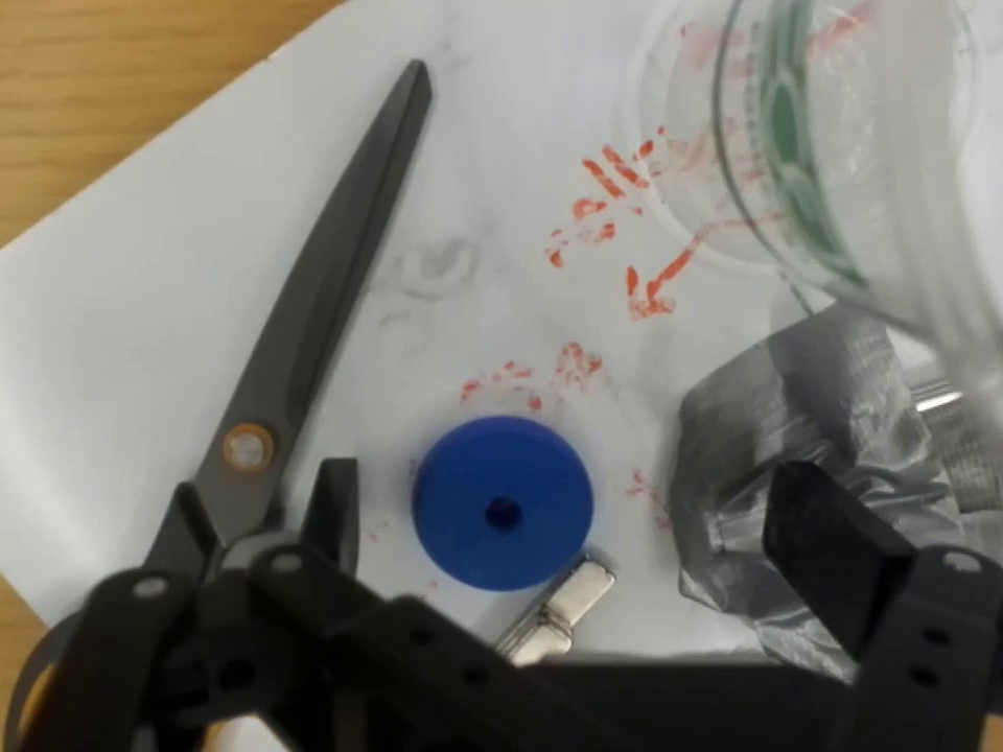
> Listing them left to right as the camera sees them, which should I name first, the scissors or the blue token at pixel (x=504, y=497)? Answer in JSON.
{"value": "the scissors"}
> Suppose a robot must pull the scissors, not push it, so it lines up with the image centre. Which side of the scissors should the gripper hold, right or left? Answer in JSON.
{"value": "right"}
